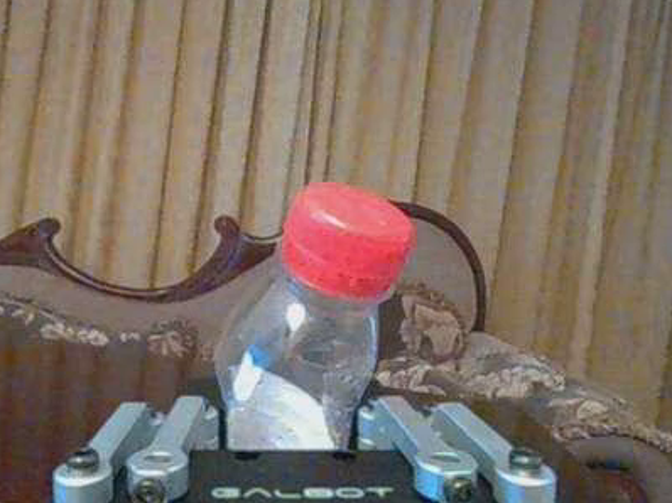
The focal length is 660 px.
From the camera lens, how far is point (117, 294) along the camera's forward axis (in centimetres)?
199.0

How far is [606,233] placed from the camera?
2662 mm

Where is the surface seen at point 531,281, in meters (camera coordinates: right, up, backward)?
(0.740, -0.113, -2.658)

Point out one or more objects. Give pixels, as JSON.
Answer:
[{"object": "bottle", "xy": [309, 338]}]

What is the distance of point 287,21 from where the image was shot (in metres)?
2.480

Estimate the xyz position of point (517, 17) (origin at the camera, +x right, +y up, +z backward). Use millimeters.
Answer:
(683, 891, -2599)

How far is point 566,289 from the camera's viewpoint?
2685mm

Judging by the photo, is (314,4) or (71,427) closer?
(71,427)

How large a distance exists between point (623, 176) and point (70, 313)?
2086mm

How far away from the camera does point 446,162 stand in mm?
2610

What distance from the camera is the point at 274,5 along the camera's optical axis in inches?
97.95

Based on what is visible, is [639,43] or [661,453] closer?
[661,453]

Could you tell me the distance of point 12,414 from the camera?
0.574m

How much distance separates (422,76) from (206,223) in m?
1.000

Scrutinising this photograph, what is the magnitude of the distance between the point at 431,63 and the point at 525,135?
1.494 feet

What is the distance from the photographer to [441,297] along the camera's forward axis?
1.824 metres

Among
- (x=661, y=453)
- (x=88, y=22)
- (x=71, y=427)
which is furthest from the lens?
(x=88, y=22)

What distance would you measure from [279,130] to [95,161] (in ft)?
2.392
